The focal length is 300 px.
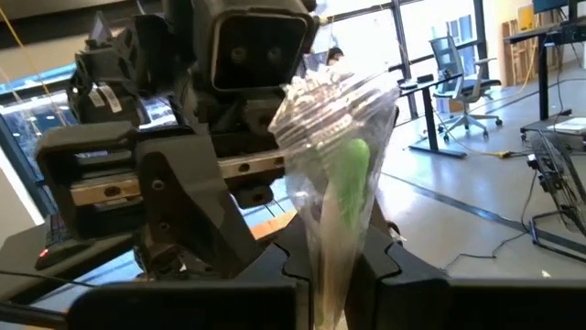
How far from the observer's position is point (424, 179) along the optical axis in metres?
2.717

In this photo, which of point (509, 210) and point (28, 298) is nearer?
point (28, 298)

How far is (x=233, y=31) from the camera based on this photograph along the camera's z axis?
5.12 inches

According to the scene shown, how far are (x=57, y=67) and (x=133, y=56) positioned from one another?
11.513ft

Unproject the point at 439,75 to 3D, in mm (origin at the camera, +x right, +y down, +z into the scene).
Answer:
(1333, -849, 2820)

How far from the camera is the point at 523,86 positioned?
14.416ft

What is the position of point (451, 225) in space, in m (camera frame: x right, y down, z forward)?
(1.009, 0.404, 1.956)

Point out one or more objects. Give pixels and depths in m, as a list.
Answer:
- shaft (340, 239): 0.074 m

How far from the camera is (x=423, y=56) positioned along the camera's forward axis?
13.928 feet

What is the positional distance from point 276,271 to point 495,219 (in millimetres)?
2244

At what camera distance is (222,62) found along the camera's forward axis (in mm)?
138

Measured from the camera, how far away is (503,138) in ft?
9.838

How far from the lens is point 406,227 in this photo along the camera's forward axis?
6.862ft

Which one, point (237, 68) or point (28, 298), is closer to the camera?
point (237, 68)

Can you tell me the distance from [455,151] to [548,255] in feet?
5.407

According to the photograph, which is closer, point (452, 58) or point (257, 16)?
point (257, 16)

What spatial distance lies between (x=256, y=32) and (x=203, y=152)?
0.060m

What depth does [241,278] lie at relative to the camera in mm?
58
